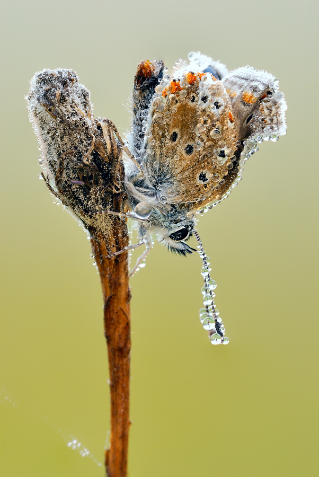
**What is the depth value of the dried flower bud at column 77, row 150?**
3.6 cm, roughly.

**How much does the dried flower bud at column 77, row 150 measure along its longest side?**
About 1.5 cm, I think.

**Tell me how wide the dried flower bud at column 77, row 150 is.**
The dried flower bud at column 77, row 150: about 0.7 cm.

